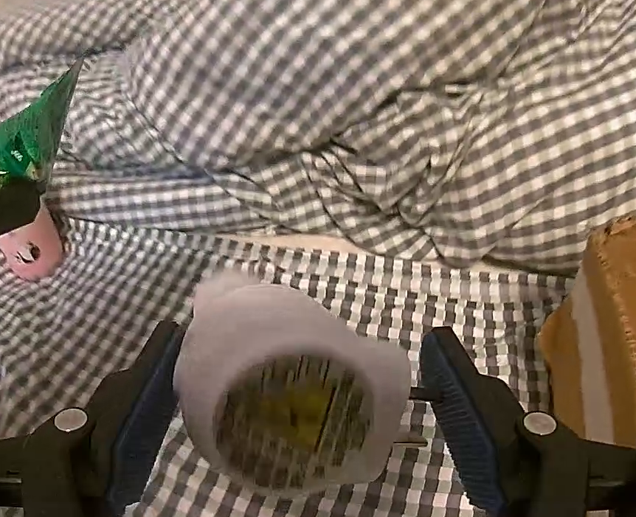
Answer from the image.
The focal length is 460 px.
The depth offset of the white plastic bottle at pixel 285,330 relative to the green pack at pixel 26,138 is -4.6 centimetres.
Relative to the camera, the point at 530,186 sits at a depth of 34.1 centimetres.
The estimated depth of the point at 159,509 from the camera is 27.4 centimetres.
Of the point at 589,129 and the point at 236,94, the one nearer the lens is the point at 589,129.
